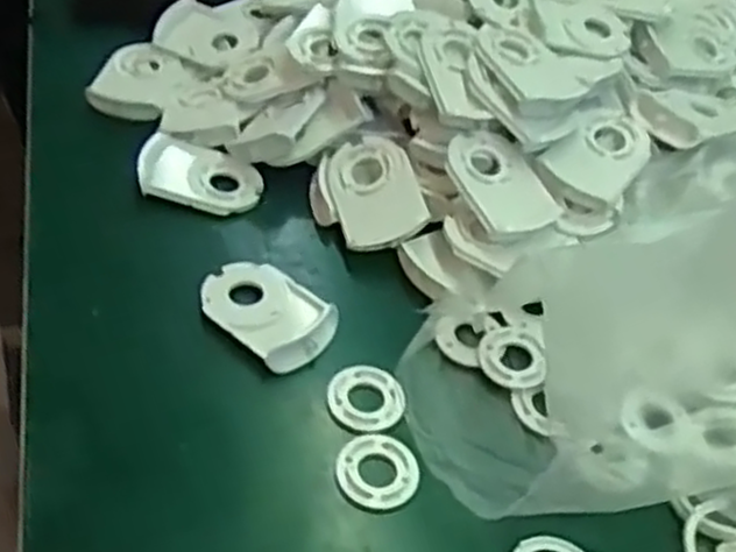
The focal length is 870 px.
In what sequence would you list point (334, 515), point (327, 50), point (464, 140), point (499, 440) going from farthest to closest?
point (327, 50)
point (464, 140)
point (499, 440)
point (334, 515)

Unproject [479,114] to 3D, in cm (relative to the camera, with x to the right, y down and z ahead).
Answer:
(7.4, -10.7, 58.0)

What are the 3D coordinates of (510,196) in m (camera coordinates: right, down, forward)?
(0.093, -0.052, 0.571)

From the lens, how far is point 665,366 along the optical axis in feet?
1.738

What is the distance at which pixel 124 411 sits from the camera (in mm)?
477

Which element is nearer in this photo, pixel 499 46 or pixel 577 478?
pixel 577 478

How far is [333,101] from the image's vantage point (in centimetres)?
64.2

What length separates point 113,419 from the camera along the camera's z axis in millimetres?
474

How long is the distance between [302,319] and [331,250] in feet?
0.274

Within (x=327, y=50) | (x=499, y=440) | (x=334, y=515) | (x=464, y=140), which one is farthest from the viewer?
(x=327, y=50)

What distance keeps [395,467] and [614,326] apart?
165 millimetres

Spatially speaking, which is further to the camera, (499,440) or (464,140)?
(464,140)

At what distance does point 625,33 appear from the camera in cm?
66.8

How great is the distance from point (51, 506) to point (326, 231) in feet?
0.834

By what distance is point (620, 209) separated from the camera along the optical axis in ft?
1.939

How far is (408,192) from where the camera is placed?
1.927 ft

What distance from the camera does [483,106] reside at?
22.74 inches

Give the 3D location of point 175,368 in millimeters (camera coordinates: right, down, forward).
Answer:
(-110, 53, 497)

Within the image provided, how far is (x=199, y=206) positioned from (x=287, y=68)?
0.139 m

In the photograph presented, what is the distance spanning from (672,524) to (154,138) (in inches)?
16.32

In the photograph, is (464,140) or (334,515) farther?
(464,140)

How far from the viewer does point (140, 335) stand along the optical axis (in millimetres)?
504

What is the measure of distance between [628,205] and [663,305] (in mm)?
91
